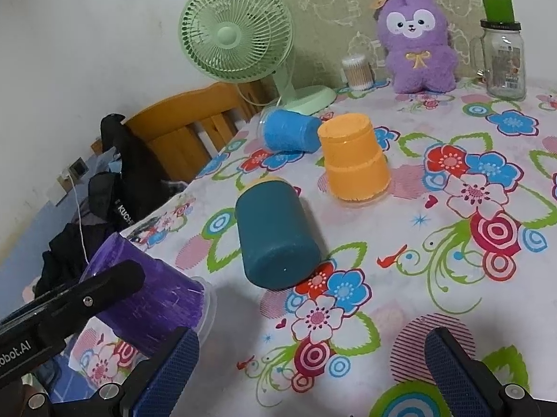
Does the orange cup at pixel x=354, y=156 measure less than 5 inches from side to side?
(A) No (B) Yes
(B) Yes
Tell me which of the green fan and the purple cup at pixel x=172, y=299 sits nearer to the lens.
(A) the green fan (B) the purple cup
(B) the purple cup
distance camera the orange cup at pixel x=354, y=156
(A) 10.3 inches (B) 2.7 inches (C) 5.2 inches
(A) 10.3 inches
